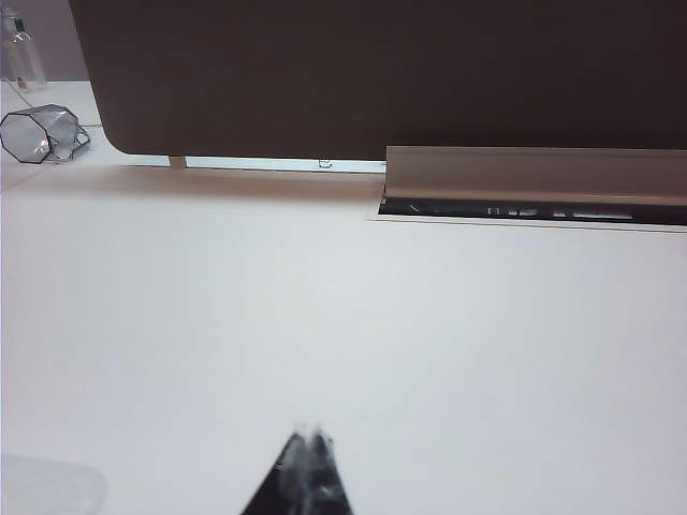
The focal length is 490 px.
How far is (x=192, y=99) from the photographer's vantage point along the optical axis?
635 millimetres

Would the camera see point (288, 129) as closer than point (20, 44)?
Yes

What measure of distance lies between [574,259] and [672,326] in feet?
0.350

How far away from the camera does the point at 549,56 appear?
521mm

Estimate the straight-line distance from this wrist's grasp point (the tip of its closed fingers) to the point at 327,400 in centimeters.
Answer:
22.0

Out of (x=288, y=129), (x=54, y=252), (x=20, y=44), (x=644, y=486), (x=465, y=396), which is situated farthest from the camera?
(x=20, y=44)

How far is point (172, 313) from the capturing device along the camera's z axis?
401 mm

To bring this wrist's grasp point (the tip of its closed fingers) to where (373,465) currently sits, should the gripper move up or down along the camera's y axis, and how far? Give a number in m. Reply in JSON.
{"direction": "down", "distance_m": 0.077}

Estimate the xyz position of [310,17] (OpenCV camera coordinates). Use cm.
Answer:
(-4.4, -26.8, 55.1)

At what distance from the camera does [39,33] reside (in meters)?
1.350

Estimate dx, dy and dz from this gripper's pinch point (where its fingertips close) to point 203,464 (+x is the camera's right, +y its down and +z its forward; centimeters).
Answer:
(-7.2, 7.8, 17.6)

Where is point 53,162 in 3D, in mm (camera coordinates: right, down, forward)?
(-467, -147, 772)

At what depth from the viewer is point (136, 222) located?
0.564m

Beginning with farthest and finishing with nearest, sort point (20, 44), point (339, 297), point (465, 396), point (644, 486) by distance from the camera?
point (20, 44) → point (339, 297) → point (465, 396) → point (644, 486)

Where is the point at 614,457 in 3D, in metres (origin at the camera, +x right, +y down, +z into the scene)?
(0.142, 0.108, 0.263)

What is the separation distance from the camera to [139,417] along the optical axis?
0.304 m

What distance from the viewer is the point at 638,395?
0.988 feet

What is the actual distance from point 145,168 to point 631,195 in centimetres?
65.2

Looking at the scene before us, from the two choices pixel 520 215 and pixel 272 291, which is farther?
pixel 520 215

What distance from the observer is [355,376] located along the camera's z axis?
1.073 ft

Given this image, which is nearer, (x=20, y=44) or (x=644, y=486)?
(x=644, y=486)

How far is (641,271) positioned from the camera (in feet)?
1.389

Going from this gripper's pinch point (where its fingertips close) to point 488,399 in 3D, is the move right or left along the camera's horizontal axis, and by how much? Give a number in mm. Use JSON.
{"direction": "right", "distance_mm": 95}

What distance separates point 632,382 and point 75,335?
39.9cm

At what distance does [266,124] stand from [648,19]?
1.430ft

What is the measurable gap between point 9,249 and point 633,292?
1.988ft

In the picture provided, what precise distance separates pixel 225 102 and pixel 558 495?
562 mm
